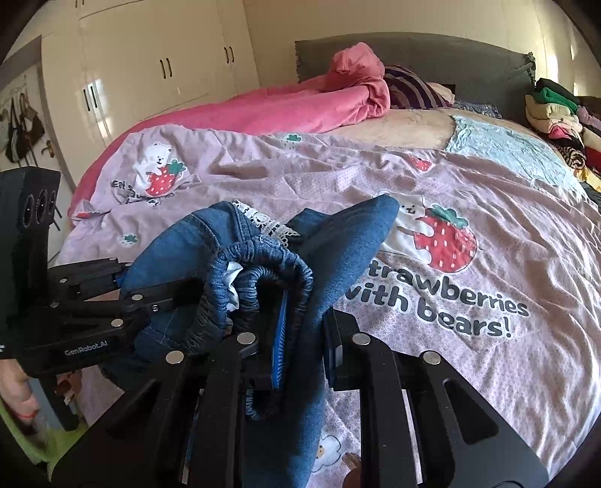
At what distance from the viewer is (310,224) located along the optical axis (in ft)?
0.604

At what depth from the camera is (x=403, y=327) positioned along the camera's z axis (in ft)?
0.540

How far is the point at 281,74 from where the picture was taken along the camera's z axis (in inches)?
84.49

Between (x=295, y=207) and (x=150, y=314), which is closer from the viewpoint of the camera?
(x=150, y=314)

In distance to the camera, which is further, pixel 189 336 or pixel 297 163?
pixel 297 163

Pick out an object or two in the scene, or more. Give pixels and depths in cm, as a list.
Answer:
- bedspread [488, 225]: 23.0 cm

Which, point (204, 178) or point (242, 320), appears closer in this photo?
point (242, 320)

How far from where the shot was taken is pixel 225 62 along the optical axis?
192.0 centimetres

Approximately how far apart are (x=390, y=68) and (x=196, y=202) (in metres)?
1.475

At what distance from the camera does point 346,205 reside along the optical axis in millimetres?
306

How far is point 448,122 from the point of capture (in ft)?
2.439

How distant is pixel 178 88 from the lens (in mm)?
1671

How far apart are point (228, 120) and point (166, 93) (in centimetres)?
179.9

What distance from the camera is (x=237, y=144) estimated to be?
0.499 meters

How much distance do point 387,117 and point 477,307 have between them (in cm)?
92.0

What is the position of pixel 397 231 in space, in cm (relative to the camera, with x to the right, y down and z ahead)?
(11.2, -1.0, 25.0)

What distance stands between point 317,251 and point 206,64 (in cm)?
265.6

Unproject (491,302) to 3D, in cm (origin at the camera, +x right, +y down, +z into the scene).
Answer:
(18.5, 6.1, 16.0)
